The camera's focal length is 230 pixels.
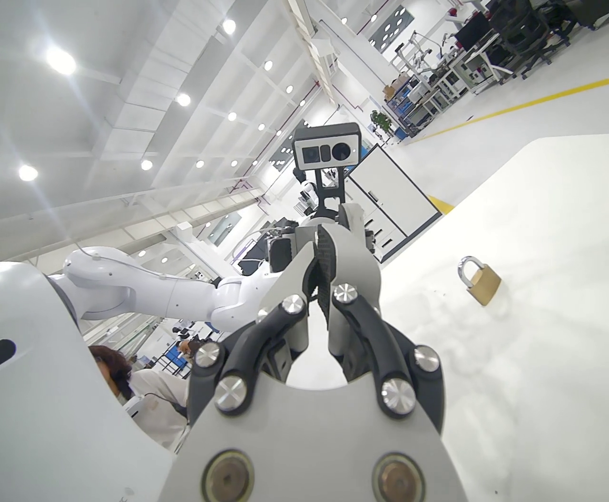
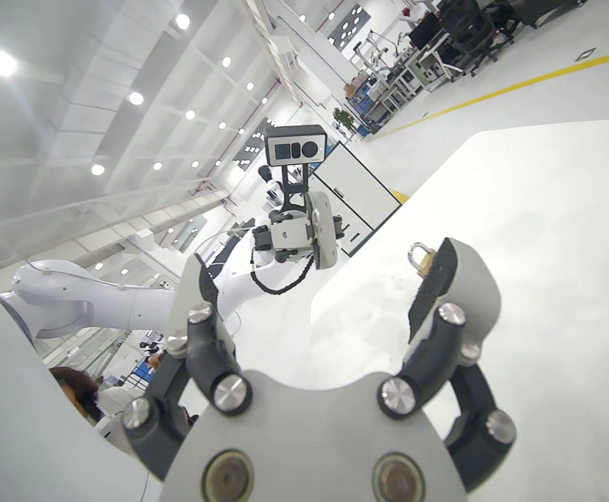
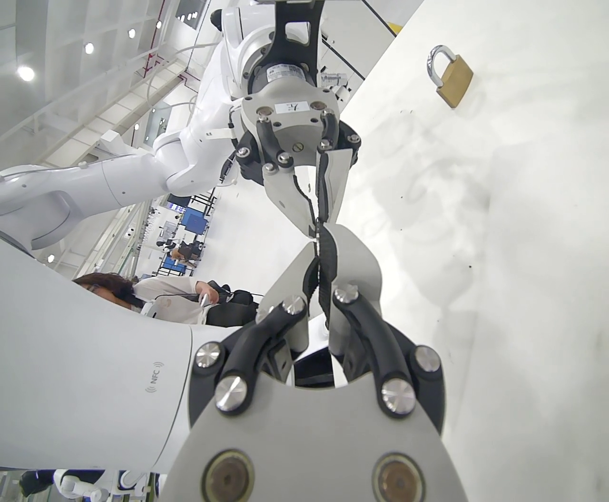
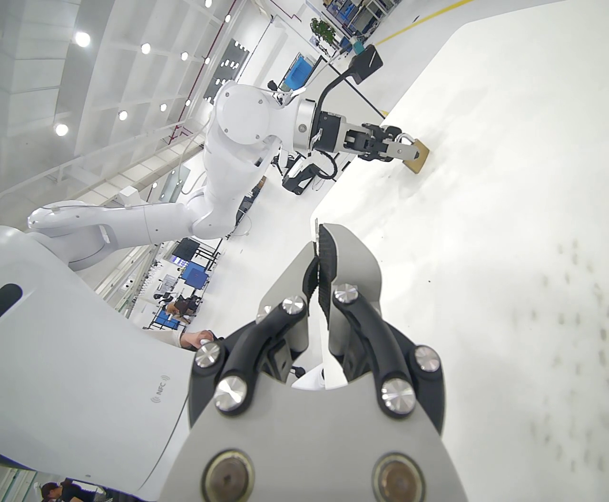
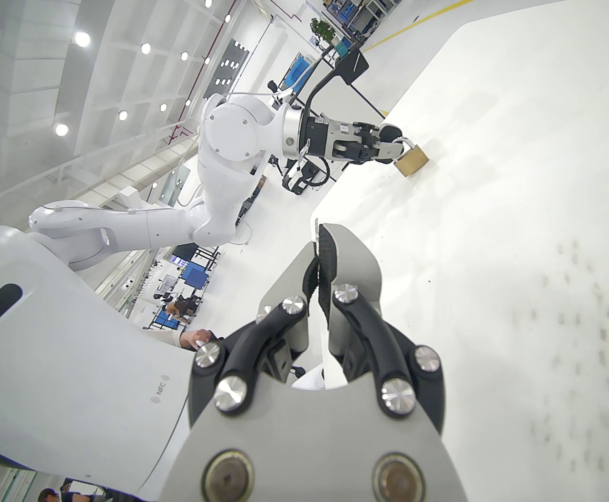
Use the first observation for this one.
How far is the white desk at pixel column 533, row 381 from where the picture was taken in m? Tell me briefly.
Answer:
Looks like 0.184 metres.
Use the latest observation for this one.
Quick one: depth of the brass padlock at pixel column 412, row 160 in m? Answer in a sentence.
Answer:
It's 0.361 metres away.
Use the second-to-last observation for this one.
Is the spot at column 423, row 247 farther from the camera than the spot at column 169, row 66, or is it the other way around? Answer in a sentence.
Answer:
It would be the spot at column 169, row 66.
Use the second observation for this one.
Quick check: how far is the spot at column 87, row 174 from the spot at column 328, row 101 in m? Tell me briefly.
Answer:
~5.231 metres
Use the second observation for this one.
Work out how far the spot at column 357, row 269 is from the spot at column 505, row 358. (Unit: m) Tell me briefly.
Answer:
About 0.367 metres, straight-line.
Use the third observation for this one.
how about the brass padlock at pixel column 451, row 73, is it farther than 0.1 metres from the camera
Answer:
Yes
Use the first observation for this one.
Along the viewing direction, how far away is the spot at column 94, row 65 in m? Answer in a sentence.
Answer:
It's about 2.241 metres away.
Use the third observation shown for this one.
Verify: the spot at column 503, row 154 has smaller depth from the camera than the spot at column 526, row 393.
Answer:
No
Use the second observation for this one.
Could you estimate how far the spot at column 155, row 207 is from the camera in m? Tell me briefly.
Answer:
Depth: 5.285 metres.
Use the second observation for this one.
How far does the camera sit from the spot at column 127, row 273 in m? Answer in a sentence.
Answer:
The depth is 4.771 metres.
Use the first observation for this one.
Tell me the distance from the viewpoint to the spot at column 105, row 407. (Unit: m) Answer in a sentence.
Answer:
I'd estimate 0.282 metres.
